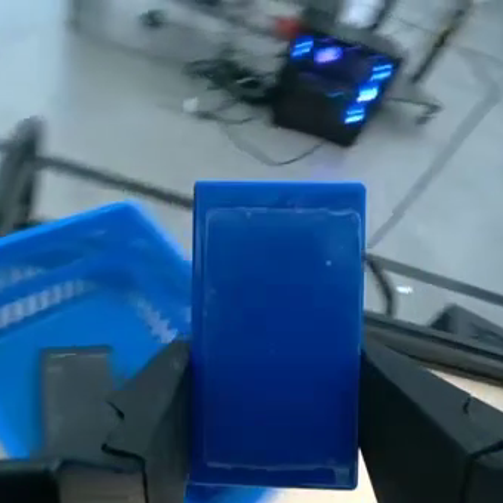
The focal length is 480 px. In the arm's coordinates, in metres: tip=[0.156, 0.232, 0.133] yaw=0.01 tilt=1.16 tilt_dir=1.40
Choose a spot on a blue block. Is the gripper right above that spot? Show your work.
Blue block: pixel (278, 333)
Spot straight below the gripper: (267, 354)
Error right in the image ≈ -0.005 m, after correcting for the viewing angle (in raw pixels, the point is right of the landing spot)
Error up in the image ≈ -0.007 m, after correcting for the viewing angle (in raw pixels, the point is above the landing spot)
Image right, in the arm's axes = (cos(yaw), sin(yaw)) = (cos(0.01), sin(0.01)) = (1.000, 0.010)
Image up, in the arm's axes = (-sin(yaw), cos(yaw)) = (-0.010, 1.000)
Move = error right × image right + error up × image up = -0.005 × (1.000, 0.010) + (-0.007) × (-0.010, 1.000) = (-0.005, -0.007) m
Goal = tip + move = (0.156, 0.232) + (-0.005, -0.007) = (0.151, 0.225) m
Distance to move = √((-0.005)² + (-0.007)²) = 0.009 m
Lined up (within 0.02 m)? 0.009 < 0.02, so yes
